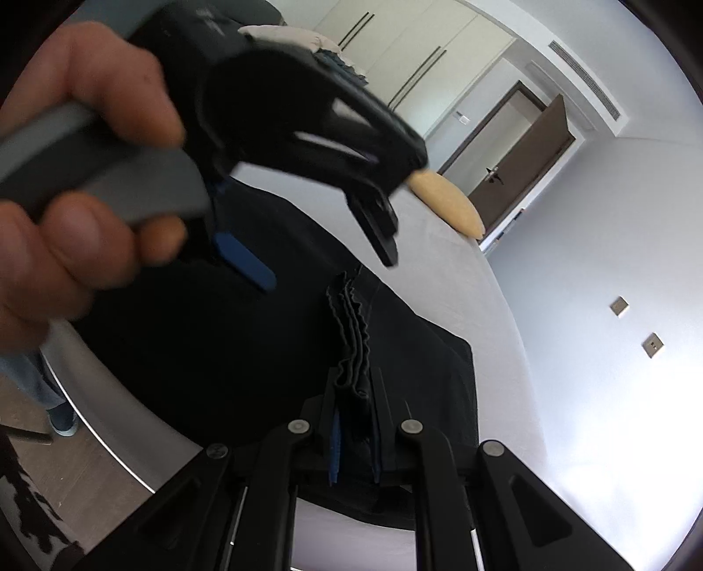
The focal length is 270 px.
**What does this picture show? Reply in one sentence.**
A wide-angle wrist or hand-held gripper view shows a black gripper pinching a fold of dark fabric on a white surface, with a hand holding a black and grey device at the left and a room with cupboards and a door behind.

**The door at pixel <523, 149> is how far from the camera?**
7.5 feet

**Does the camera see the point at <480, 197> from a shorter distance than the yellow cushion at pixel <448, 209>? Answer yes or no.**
no

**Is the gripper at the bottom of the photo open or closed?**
Nearly closed, pinching dark fabric

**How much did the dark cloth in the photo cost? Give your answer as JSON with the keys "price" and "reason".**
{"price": null, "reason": "The cloth's price can't be told from the photo."}

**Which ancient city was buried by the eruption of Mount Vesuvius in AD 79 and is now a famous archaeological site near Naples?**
Pompeii

